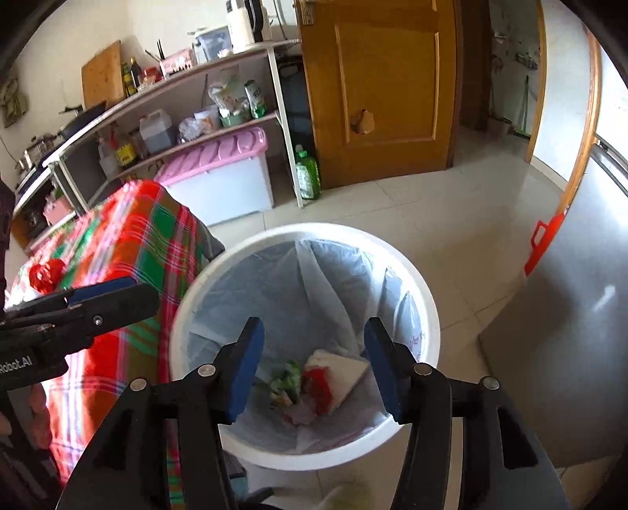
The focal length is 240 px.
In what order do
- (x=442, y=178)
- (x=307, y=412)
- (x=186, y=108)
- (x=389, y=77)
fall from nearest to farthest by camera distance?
(x=307, y=412), (x=389, y=77), (x=186, y=108), (x=442, y=178)

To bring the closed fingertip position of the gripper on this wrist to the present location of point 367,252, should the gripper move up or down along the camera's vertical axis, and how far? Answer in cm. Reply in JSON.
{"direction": "up", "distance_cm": 4.9}

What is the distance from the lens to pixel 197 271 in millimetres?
374

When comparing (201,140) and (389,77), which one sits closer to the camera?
(389,77)

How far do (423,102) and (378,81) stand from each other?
0.887ft

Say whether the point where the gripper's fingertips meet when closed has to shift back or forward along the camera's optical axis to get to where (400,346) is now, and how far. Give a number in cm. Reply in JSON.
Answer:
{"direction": "back", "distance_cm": 3.7}

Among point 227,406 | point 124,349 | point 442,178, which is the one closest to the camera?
point 227,406

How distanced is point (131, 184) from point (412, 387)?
508mm

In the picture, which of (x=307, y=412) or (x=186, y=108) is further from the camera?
(x=186, y=108)

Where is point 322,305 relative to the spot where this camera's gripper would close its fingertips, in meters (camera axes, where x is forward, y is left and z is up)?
(0.207, -0.012, -0.021)

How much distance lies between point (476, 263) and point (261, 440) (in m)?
0.928

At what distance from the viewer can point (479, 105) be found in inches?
62.48

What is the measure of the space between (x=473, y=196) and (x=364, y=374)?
1195 millimetres

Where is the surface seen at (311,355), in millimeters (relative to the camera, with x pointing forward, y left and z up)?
(352, 2, -141)

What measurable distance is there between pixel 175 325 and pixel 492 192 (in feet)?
4.979

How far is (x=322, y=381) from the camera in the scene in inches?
11.43

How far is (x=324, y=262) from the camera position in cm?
29.3

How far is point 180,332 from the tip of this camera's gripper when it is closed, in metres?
0.152

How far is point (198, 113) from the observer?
906 millimetres

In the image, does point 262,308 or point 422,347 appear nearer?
point 422,347

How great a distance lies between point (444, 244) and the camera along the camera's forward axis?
85.6 cm

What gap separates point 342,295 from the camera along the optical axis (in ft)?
1.045

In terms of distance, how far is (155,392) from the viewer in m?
0.063

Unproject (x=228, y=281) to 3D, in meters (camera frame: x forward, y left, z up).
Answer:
(0.265, 0.096, -0.020)

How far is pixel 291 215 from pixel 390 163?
58.0cm

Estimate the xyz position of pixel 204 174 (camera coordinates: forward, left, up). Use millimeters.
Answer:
(863, 439, 362)

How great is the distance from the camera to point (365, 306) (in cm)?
30.5
